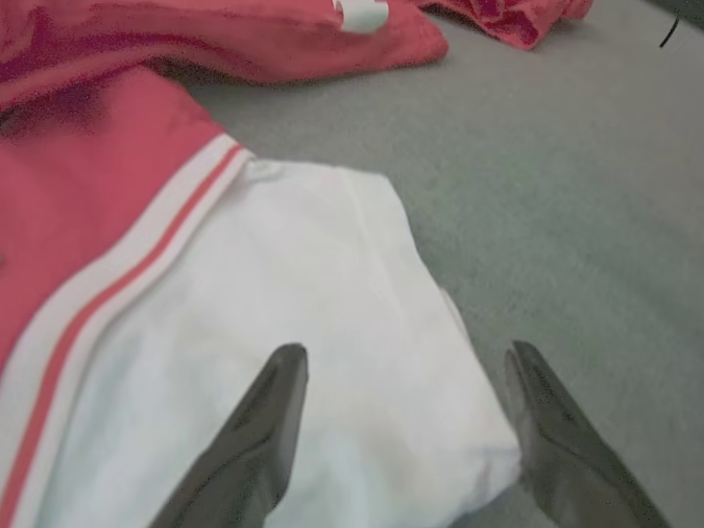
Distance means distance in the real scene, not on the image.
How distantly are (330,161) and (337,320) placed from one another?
9.4cm

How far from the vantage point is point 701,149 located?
30.5 cm

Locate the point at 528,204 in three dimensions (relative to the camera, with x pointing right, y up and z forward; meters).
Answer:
(0.080, 0.027, 0.227)

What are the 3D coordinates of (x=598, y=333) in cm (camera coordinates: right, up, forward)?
(9.2, -2.6, 18.1)

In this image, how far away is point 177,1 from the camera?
20.9 cm

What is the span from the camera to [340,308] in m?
0.150

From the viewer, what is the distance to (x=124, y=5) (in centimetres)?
19.2

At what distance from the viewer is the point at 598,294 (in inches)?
7.70

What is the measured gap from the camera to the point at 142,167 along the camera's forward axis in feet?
0.584

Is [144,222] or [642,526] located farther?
[144,222]

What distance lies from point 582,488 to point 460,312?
10.7 centimetres

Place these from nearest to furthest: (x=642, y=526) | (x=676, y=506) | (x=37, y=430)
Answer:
(x=642, y=526) < (x=37, y=430) < (x=676, y=506)

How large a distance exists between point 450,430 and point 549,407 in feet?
0.171

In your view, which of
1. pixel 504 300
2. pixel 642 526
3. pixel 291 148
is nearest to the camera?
pixel 642 526

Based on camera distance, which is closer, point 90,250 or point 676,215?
point 90,250

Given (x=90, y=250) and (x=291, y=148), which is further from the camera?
(x=291, y=148)

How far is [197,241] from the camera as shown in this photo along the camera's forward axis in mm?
166

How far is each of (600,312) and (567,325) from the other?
1.9cm

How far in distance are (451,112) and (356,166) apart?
0.270ft

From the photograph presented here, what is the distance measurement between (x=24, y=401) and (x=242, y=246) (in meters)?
0.070

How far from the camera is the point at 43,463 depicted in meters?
0.115

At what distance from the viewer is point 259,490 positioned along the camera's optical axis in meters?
0.076

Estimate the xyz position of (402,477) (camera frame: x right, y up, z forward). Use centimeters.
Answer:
(1.3, -5.4, 12.4)
